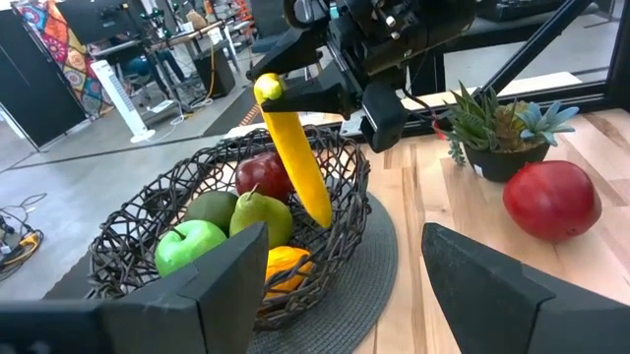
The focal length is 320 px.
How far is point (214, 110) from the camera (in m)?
3.645
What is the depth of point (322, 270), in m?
0.263
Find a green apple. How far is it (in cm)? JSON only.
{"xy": [180, 250], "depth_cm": 33.8}
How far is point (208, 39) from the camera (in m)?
3.896
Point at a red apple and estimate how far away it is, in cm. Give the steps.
Location: (552, 203)
Edge pixels: (524, 229), (583, 171)
Span in the image = √((583 − 524)² + (229 − 171)²) = 83 px
Physical span ≈ 7.4 cm
Distance from the camera = focal length × physical span ÷ span in the image = 320 × 7.4 ÷ 83 = 28.5 cm
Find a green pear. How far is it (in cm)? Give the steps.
Location: (259, 207)
Edge pixels: (234, 211), (290, 229)
Span in the image = √((290 − 234)² + (229 − 211)²) = 59 px
Physical span ≈ 6.8 cm
Distance from the camera = focal length × physical span ÷ span in the image = 320 × 6.8 ÷ 59 = 36.9 cm
